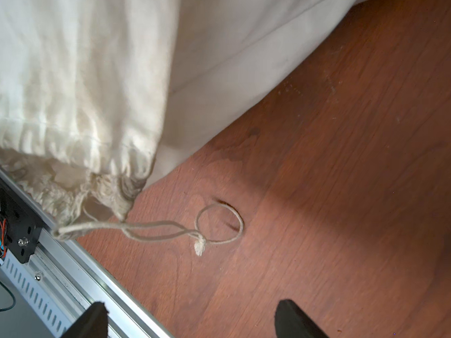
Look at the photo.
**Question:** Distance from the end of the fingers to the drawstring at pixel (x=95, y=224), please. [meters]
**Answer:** 0.054 m.

